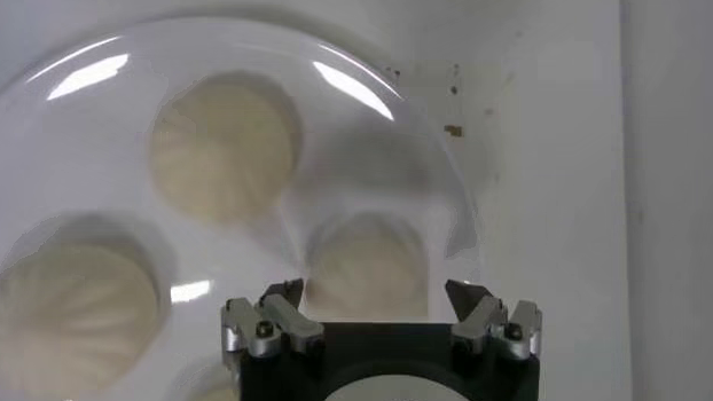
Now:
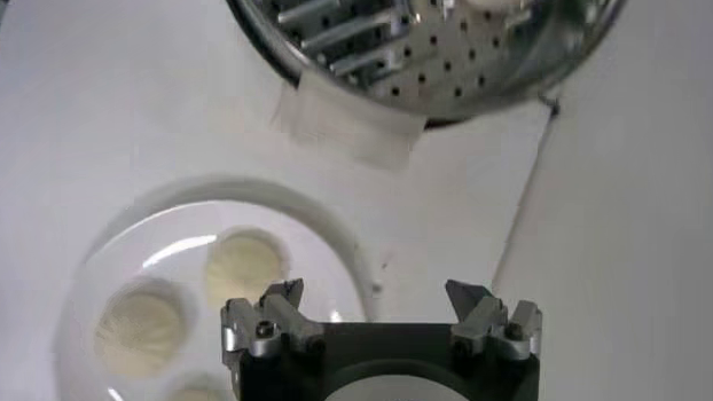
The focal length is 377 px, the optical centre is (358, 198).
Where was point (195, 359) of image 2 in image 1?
[203, 336]
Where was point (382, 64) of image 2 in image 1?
out of view
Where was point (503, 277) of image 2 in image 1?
[635, 63]
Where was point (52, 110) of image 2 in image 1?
out of view
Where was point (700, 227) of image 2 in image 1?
out of view
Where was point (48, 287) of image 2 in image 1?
out of view
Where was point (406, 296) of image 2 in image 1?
[504, 132]
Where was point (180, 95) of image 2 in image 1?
out of view
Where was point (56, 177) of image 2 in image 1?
out of view
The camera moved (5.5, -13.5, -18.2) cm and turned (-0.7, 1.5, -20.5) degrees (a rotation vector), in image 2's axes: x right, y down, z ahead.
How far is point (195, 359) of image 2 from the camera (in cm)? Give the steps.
Match in image 1: (203, 336)
Lens distortion: small
Corrected for the turn = (203, 336) rotated by (0.7, -1.5, 20.5) degrees = (154, 267)
Shift in y = 267 - 359 = -92 px
Pixels from centre = 267 - 198 = 69 px
Depth = (focal length * move down - pixels from centre * move ahead) / shift = (377 * (-13.5) - 69 * (-18.2)) / (-92) = (-5089.5 - (-1255.8)) / (-92) = -3833.7 / (-92) = 41.7 cm
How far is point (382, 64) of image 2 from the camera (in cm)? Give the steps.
Match in image 1: out of view, so can't triangulate
Depth ~ 29.0 cm
